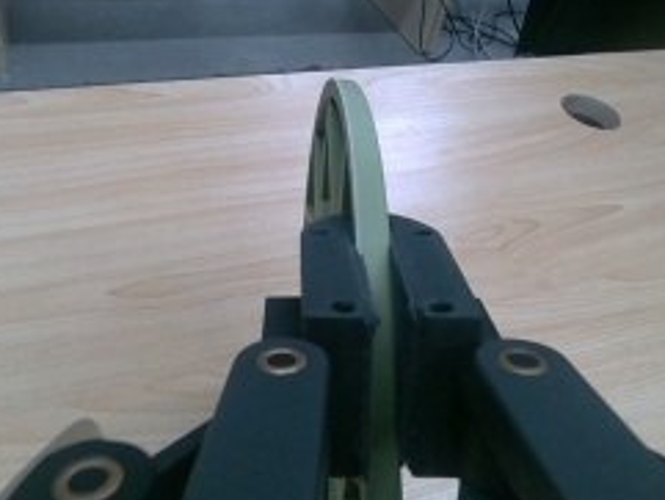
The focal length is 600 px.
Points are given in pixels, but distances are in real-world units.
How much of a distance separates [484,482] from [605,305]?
0.30 meters

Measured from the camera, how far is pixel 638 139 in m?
0.47

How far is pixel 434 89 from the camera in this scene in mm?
472

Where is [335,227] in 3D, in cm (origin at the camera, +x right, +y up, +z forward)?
(0.0, 0.4, 10.8)

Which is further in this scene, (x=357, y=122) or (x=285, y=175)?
(x=285, y=175)

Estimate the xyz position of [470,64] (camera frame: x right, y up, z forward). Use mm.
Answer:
(117, 158, 512)

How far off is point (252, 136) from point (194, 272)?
0.12 metres

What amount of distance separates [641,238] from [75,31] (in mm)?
1553

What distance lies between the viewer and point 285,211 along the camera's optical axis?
0.35 metres

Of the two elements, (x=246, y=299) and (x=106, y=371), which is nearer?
(x=106, y=371)

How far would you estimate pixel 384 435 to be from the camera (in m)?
0.09

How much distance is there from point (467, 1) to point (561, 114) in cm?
175.1

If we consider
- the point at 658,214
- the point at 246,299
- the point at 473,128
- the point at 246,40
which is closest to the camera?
the point at 246,299

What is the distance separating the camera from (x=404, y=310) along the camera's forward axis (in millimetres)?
85

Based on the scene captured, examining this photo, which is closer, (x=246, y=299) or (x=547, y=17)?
(x=246, y=299)

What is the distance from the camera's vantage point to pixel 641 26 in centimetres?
145.8

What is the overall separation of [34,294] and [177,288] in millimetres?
67

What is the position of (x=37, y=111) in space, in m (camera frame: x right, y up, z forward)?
(-0.188, 0.088, 0.369)

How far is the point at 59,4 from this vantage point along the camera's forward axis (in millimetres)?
1626

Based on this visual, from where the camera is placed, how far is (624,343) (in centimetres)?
32.2

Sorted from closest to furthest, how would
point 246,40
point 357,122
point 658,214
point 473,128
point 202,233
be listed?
point 357,122 → point 202,233 → point 658,214 → point 473,128 → point 246,40

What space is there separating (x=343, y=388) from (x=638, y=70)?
0.59 m

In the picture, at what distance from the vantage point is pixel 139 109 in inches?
15.32
